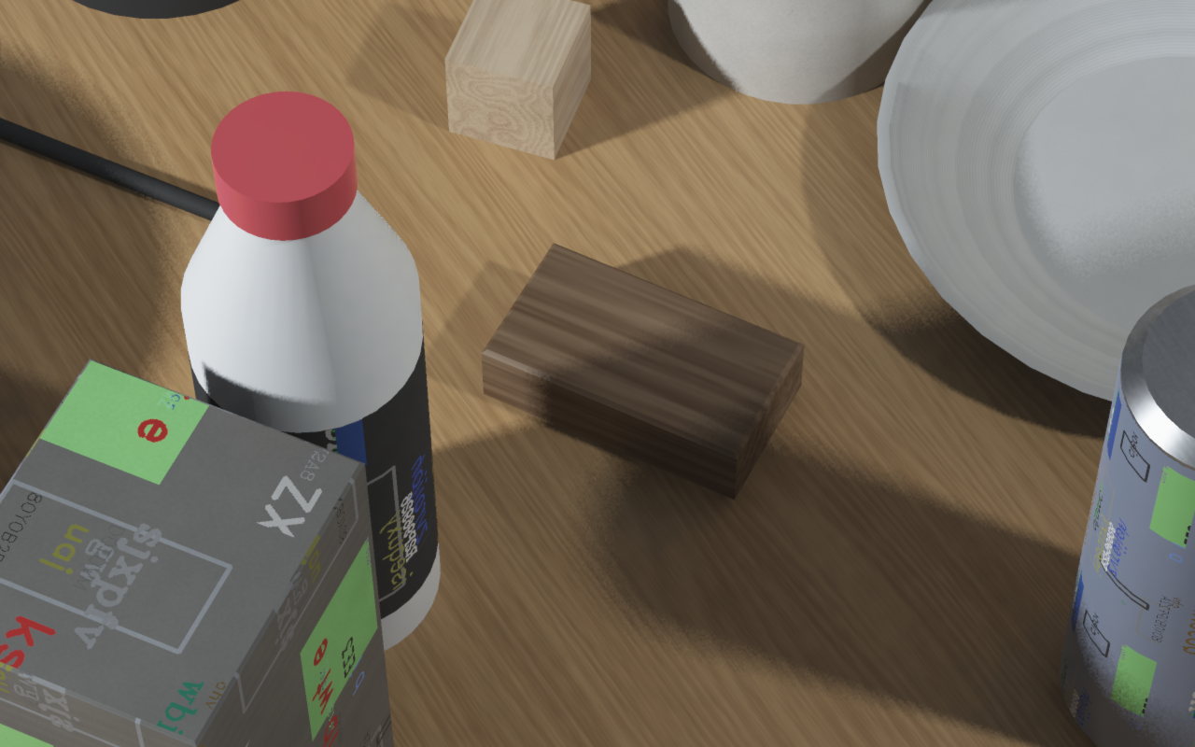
Prompt: How far back from the lens is the block seen at (519, 72)?
Response: Around 0.926 m.

Prompt: What is the distance between the camera and the surface at (99, 446)?
Response: Around 0.744 m.

Prompt: what's the gap in depth from the bottle seen at (319, 325) to the surface at (511, 70)
Response: Around 0.173 m.

Prompt: What depth does the camera see the surface at (674, 383) at?
Response: Around 0.880 m.

Prompt: What's the camera depth reading for the surface at (701, 328)?
Response: Around 0.890 m.

Prompt: Find the distance between the surface at (542, 350) and the camera.
Response: Around 0.886 m.

Prompt: Say whether the surface at (266, 27) is located less than 1.8 m from the camera that shot this. Yes or no?
Response: Yes.

